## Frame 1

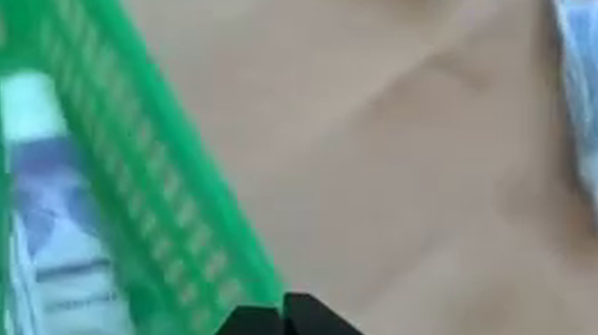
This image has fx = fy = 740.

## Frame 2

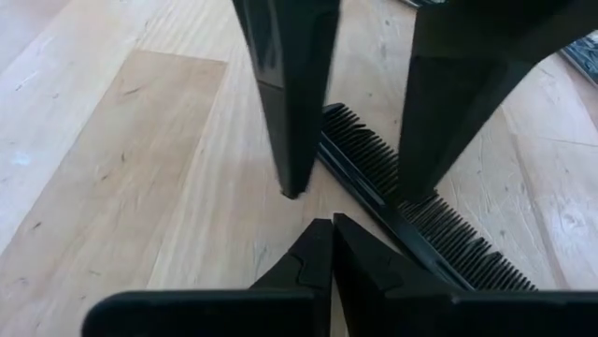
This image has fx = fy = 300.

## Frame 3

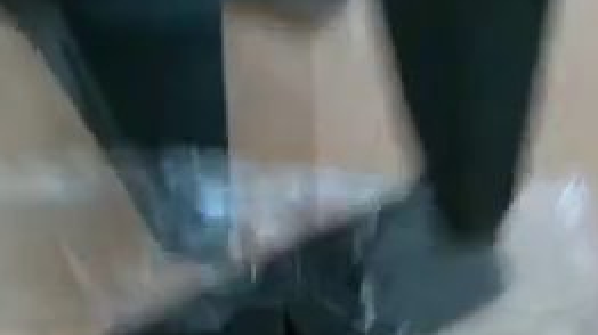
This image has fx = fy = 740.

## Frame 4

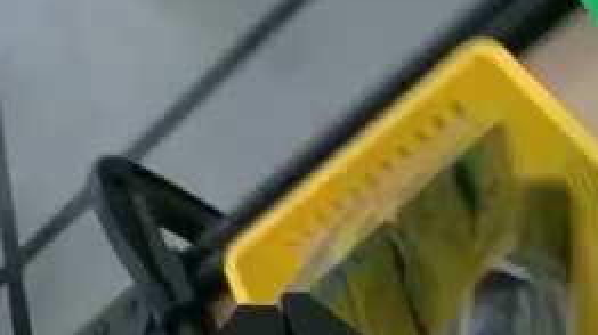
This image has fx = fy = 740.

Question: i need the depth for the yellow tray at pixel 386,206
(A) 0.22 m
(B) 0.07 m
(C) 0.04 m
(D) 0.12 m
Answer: A

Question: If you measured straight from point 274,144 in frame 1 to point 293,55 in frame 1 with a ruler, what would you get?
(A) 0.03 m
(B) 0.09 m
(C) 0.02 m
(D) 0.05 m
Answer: A

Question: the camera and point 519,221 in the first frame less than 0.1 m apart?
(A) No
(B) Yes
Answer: A

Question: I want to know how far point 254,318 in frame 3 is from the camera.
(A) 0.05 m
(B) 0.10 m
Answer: B

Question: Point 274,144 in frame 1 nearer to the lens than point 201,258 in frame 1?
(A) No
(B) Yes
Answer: A

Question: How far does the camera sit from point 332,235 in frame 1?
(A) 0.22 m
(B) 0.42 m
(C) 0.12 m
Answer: A

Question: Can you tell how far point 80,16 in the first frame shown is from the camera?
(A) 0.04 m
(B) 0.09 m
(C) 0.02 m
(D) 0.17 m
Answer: D

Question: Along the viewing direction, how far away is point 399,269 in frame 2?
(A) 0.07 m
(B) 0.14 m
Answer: A

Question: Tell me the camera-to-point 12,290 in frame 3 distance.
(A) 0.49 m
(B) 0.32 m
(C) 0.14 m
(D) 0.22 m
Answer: C

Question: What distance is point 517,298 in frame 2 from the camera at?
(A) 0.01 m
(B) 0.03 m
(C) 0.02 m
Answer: B

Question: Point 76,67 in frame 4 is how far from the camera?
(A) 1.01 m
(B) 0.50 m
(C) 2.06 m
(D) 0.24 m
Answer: C

